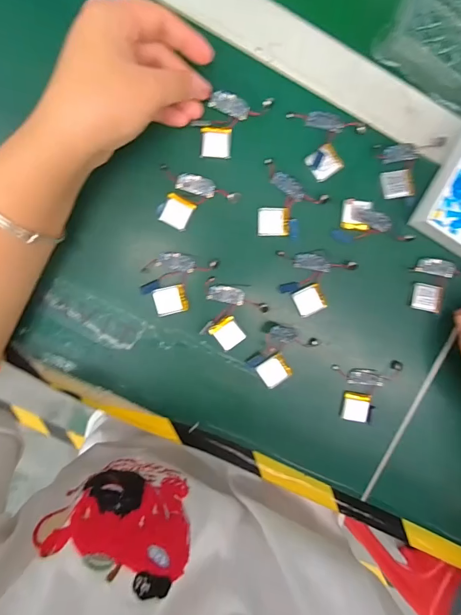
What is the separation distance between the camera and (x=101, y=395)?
0.972 feet

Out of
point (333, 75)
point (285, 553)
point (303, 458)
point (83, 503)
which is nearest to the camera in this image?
point (83, 503)

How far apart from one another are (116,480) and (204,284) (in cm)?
15.4

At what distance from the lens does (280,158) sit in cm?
28.5

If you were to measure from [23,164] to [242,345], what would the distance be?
19.6 centimetres

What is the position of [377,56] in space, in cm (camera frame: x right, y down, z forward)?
(11.6, -19.8, 28.6)

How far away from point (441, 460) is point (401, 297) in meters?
0.156

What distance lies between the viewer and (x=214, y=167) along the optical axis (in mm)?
284

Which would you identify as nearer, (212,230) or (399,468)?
(212,230)

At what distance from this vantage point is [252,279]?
29.6 cm

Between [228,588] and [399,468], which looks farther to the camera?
[399,468]

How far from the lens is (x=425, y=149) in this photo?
294 millimetres

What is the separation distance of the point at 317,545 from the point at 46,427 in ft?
3.284

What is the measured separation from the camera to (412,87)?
0.946ft

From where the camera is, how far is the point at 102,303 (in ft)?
0.953

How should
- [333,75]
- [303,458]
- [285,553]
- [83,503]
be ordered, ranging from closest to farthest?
1. [83,503]
2. [285,553]
3. [333,75]
4. [303,458]

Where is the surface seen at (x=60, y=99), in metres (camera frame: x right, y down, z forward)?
(-0.099, -0.122, 0.212)

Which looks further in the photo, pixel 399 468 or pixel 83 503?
pixel 399 468

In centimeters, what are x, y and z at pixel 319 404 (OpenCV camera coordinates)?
(7.7, 8.4, 31.3)

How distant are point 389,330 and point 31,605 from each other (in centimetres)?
29.6

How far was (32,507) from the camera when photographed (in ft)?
0.779

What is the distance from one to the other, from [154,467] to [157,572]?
0.297 feet

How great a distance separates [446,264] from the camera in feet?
0.992
